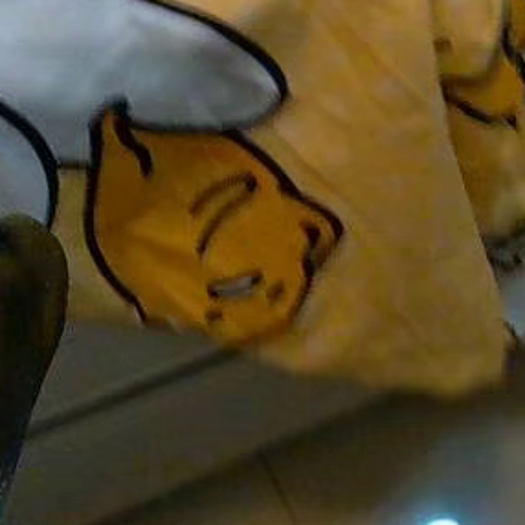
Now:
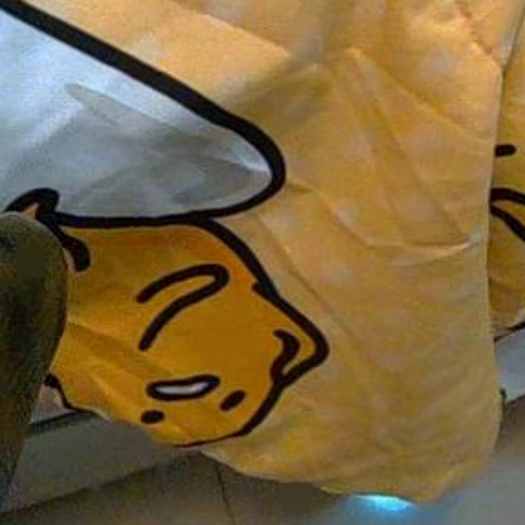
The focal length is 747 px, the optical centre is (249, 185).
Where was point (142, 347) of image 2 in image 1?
[198, 252]
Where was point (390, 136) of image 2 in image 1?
[356, 40]
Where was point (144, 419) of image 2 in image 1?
[207, 317]
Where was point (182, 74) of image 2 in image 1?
[205, 7]
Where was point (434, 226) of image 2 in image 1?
[401, 102]
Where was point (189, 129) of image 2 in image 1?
[214, 49]
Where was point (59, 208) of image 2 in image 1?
[131, 113]
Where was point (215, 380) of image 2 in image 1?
[259, 275]
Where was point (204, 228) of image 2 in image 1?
[234, 140]
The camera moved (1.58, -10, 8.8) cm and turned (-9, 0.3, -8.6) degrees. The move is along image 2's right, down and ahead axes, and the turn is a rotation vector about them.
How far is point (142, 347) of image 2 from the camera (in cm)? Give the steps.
Same point in image 1: (198, 252)
Lens distortion: small
With the camera's turn undone = (198, 252) rotated by (9, -0.3, 8.6) degrees = (193, 126)
Shift in y = 126 − 347 = -221 px
Pixels from centre = 126 − 185 = -59 px
Depth = (focal length × move down − pixels from centre × move ahead) / shift = (747 × (-10) − (-59) × 8.8) / (-221) = (-7470 − (-519.2)) / (-221) = -6950.8 / (-221) = 31.5 cm
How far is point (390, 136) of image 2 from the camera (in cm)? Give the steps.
Same point in image 1: (356, 40)
Lens distortion: small
With the camera's turn undone = (356, 40) rotated by (9, -0.3, 8.6) degrees = (387, -68)
Shift in y = -68 − 136 = -204 px
Pixels from centre = -68 − 185 = -253 px
Depth = (focal length × move down − pixels from centre × move ahead) / shift = (747 × (-10) − (-253) × 8.8) / (-204) = (-7470 − (-2226.4)) / (-204) = -5243.6 / (-204) = 25.7 cm
